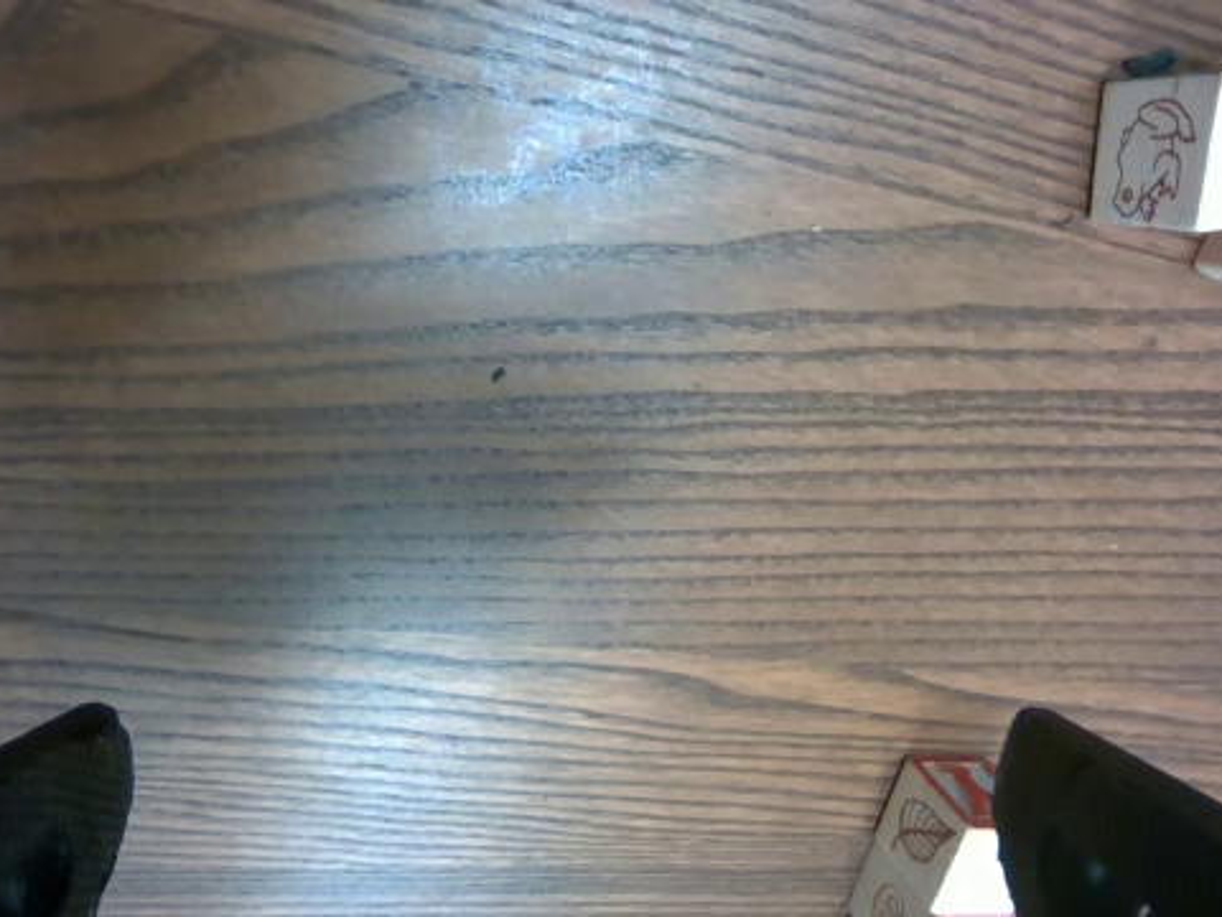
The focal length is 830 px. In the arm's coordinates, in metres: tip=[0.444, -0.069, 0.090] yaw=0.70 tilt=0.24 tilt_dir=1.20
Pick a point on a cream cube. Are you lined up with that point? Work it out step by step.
Cream cube: at (1218, 141)
Spot straight below the gripper: (454, 469)
Offset right in the image ≈ 0.148 m
Offset up in the image ≈ 0.072 m
Image right, in the arm's axes = (cos(yaw), sin(yaw)) = (cos(0.70), sin(0.70)) = (0.765, 0.644)
Image up, in the arm's axes = (-sin(yaw), cos(yaw)) = (-0.644, 0.765)
Move = offset right × image right + offset up × image up = 0.148 × (0.765, 0.644) + 0.072 × (-0.644, 0.765) = (0.067, 0.150) m
Target = tip + move = (0.444, -0.069) + (0.067, 0.150) = (0.511, 0.081) m
Distance to move = √(0.067² + 0.150²) = 0.164 m
Lined up (within 0.02 m)? 0.164 ≥ 0.02, so no
